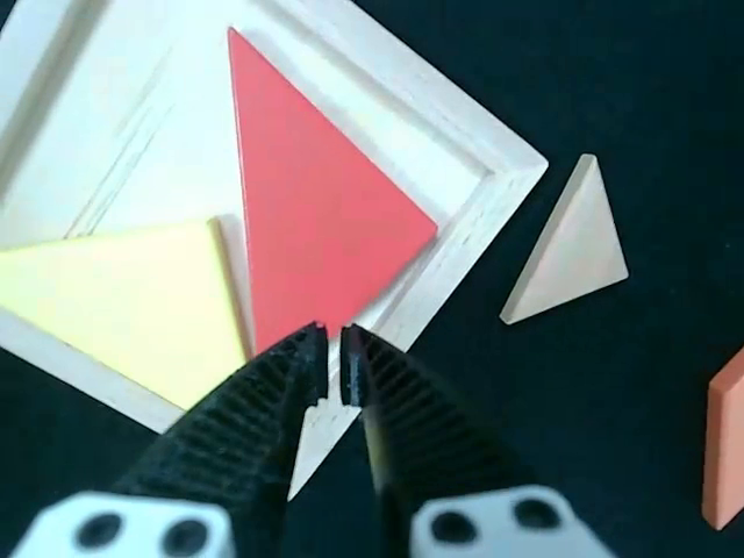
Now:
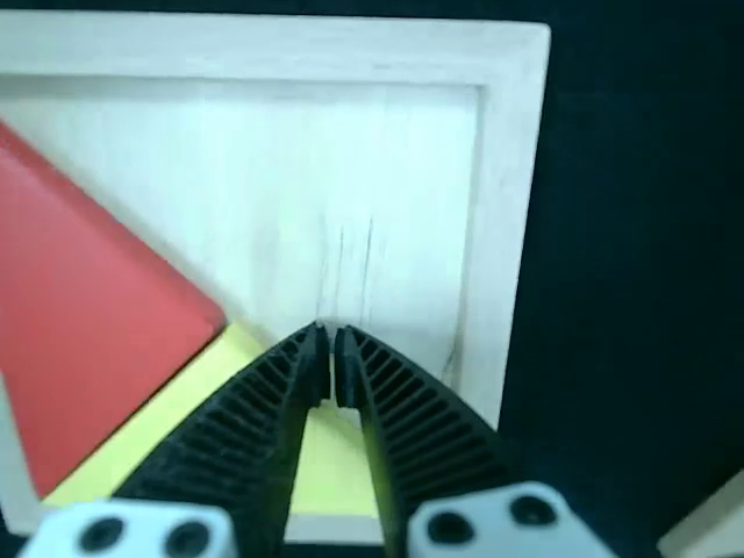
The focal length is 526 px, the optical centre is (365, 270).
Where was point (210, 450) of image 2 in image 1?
on the gripper
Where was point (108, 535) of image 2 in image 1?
on the gripper
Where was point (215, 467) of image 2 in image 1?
on the gripper
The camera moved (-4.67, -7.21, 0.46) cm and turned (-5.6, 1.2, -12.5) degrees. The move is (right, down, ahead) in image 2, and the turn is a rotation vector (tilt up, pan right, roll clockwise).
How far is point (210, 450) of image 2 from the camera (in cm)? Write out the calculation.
Match in image 1: it moves with the camera, so can't triangulate
Depth: about 8.9 cm
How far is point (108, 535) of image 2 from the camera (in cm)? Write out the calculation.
Match in image 1: it moves with the camera, so can't triangulate
Depth: about 7.3 cm
